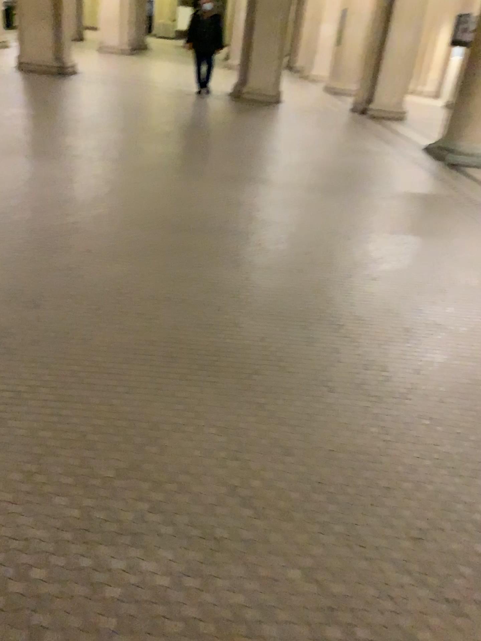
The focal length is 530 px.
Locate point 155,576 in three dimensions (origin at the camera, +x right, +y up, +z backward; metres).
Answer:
(-0.22, -0.68, -1.37)

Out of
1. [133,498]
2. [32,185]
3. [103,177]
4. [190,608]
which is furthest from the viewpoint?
[103,177]

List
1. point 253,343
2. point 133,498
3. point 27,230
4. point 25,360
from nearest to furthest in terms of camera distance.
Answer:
1. point 133,498
2. point 25,360
3. point 253,343
4. point 27,230

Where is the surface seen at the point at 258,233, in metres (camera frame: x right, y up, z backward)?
(0.13, 0.57, -3.73)

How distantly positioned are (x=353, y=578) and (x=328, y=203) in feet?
11.8

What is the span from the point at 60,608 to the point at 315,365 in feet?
4.62

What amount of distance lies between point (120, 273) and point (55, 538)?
1.71 metres

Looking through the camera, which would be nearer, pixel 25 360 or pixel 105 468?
pixel 105 468

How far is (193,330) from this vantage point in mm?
2480

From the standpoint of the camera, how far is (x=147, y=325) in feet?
8.11

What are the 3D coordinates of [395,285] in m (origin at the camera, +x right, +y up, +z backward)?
(0.95, 0.17, -3.25)

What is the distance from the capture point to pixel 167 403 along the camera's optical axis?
2.00m

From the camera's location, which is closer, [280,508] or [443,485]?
[280,508]

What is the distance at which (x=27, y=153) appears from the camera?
191 inches

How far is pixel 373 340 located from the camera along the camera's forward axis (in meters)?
2.62

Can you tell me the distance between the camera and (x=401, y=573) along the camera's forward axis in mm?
1477

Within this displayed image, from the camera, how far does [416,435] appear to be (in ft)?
6.62

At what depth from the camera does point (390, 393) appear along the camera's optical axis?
88.3 inches

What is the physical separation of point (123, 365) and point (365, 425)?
0.99 meters

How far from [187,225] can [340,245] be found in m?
1.08

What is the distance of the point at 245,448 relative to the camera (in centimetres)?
184

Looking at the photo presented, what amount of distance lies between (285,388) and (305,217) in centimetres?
226

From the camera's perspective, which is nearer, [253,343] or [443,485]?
[443,485]
